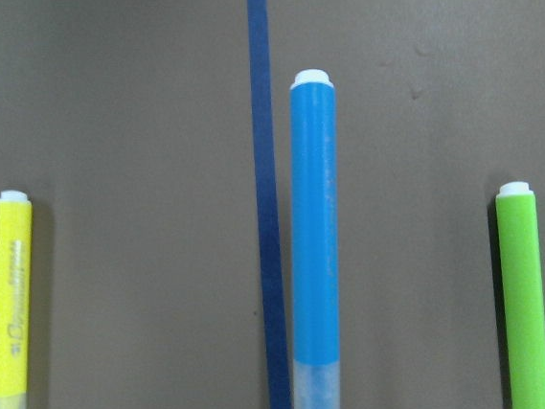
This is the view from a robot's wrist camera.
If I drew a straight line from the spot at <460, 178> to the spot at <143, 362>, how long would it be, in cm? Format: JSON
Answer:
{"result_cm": 21.0}
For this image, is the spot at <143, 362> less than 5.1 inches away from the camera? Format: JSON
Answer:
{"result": false}
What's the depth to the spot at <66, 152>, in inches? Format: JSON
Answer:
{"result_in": 11.1}
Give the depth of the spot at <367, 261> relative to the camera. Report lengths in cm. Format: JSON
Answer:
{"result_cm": 25.4}
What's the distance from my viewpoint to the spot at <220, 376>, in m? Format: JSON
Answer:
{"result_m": 0.245}
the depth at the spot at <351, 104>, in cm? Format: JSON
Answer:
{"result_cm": 26.7}
